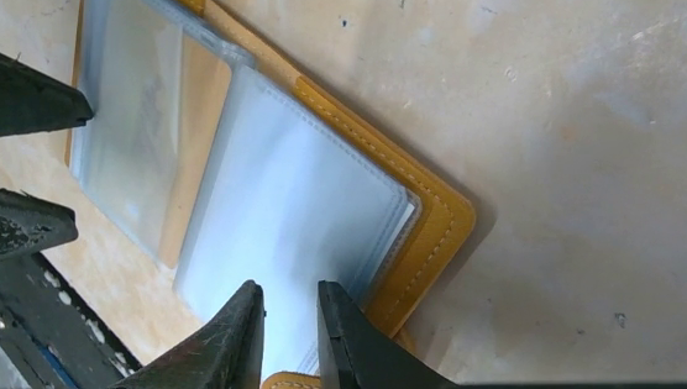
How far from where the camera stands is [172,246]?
0.192 meters

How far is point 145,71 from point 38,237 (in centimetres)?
6.3

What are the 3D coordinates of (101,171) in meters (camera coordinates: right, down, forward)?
(-0.095, -0.009, 0.204)

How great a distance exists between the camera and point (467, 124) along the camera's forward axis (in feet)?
0.397

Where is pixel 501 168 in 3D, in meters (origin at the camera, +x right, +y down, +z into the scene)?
(0.034, -0.006, 0.119)

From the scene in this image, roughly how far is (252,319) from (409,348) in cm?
4.5

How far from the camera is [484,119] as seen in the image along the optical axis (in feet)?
0.388

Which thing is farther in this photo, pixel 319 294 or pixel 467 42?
pixel 319 294

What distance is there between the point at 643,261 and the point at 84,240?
23.7 cm

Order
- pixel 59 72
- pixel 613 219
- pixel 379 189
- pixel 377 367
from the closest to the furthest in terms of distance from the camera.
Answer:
pixel 377 367, pixel 613 219, pixel 379 189, pixel 59 72

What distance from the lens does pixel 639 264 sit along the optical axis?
107mm

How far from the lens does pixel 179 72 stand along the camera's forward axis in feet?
0.538

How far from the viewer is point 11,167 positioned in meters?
0.288

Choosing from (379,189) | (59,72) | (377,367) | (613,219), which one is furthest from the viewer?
(59,72)

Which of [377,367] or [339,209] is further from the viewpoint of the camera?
[339,209]

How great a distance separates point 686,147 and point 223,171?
0.387 ft

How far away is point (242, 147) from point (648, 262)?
0.105 metres

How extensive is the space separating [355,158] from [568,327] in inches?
2.43

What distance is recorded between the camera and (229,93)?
0.154m

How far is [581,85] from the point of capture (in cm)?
10.6

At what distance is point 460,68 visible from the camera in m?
0.119

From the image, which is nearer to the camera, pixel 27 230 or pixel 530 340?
pixel 530 340

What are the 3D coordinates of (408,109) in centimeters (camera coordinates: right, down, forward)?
(1.5, -2.0, 12.9)
